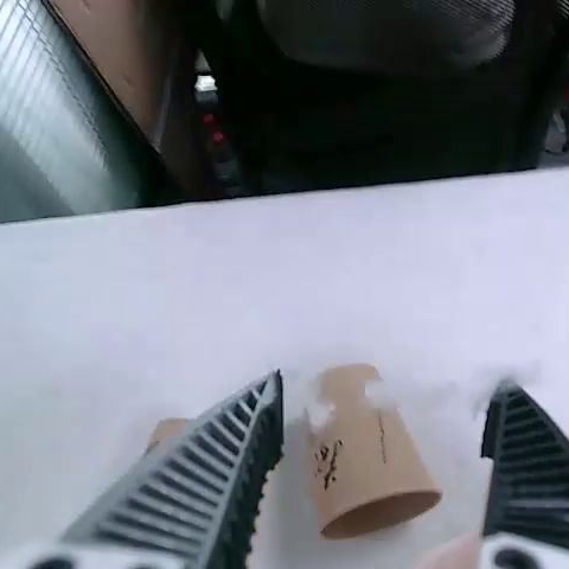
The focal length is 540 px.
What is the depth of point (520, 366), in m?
0.350
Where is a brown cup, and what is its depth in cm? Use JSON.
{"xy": [366, 468], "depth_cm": 27.0}
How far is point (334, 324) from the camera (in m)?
0.373
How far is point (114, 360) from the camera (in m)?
0.380
